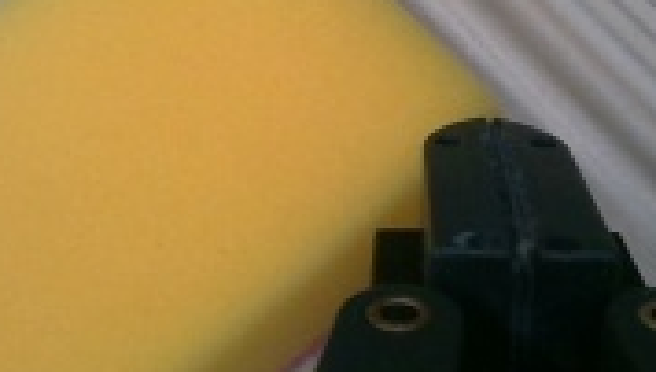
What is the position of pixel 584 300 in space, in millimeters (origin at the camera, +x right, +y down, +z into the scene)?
(24, 11, 74)

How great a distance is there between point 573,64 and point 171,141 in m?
0.07

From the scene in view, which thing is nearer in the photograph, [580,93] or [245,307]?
[245,307]

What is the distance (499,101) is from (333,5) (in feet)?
0.11

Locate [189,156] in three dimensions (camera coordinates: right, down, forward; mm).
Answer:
(-19, -4, 112)

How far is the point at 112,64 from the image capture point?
5.01 inches

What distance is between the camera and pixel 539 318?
0.247 ft

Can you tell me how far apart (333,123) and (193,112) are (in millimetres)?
20

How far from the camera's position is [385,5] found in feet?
0.44

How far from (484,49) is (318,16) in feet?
0.10

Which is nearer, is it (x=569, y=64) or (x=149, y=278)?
(x=149, y=278)

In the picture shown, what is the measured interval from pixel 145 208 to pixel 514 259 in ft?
0.18

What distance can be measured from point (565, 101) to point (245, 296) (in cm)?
6.5

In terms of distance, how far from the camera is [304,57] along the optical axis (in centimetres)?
13.2

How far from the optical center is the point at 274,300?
10.2cm

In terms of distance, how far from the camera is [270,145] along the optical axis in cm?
12.7

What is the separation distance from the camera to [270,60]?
133 mm

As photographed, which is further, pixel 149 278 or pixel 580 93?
pixel 580 93

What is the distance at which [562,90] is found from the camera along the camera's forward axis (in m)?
0.14

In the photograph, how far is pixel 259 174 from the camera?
0.409ft

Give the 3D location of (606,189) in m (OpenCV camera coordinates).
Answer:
(0.045, 0.001, 0.127)
